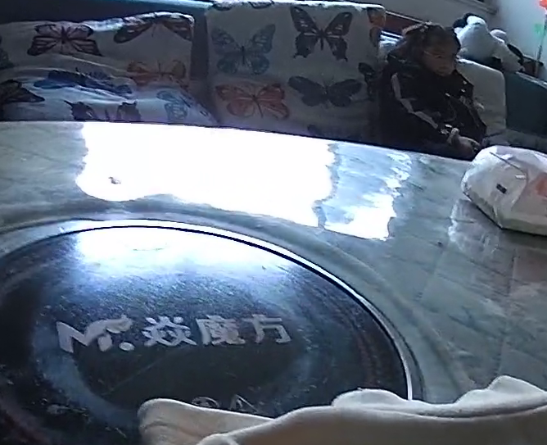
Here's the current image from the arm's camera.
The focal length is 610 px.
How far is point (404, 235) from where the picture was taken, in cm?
The camera is 45.9 centimeters from point (404, 235).

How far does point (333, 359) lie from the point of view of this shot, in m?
I'd estimate 0.296 meters.

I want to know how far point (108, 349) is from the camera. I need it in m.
0.267 meters.

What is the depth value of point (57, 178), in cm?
Its depth is about 43.2 centimeters.

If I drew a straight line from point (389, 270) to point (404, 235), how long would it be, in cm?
7.1 centimeters or so.

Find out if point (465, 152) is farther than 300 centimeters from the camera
No.

